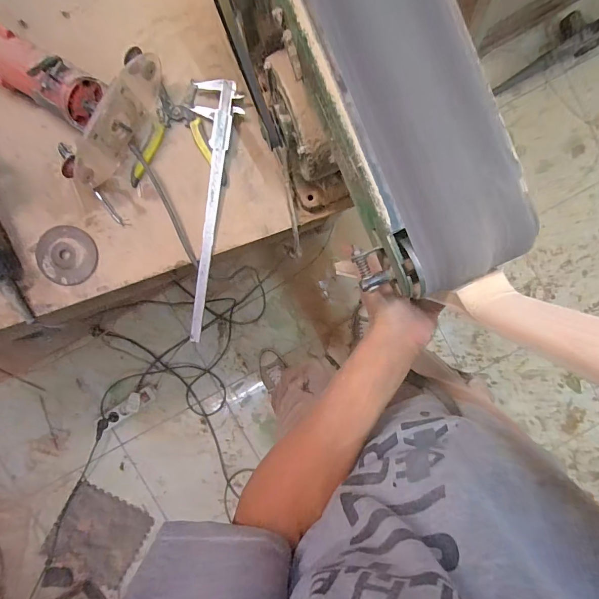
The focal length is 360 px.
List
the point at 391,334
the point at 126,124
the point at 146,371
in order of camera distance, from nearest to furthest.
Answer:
the point at 391,334, the point at 126,124, the point at 146,371

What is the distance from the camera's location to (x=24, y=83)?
0.470 meters

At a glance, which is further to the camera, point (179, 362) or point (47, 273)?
point (179, 362)

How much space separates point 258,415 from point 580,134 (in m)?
1.502

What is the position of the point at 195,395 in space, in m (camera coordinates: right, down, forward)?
(-0.370, 0.341, 1.271)

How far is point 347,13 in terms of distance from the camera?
281mm

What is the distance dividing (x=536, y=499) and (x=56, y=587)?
5.581ft

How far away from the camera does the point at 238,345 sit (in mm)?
1265

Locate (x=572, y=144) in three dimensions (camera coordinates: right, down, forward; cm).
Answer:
(96.3, -54.6, 125.9)

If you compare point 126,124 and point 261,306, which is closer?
point 126,124

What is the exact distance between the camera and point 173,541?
0.291m

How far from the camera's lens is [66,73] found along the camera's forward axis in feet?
1.500

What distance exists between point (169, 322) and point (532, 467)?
46.23 inches

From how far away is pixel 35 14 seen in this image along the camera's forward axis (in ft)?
1.702

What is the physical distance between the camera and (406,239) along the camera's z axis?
296 millimetres

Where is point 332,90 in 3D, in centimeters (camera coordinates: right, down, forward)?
(2.6, -16.6, 28.3)

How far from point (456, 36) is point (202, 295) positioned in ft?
1.425

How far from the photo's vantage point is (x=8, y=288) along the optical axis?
51.6 centimetres

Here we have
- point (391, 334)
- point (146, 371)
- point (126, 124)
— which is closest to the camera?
point (391, 334)

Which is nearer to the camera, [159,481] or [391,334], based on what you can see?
[391,334]

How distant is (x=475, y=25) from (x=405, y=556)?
1518 millimetres

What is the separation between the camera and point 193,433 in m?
1.288

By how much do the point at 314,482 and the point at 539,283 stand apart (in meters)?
1.309
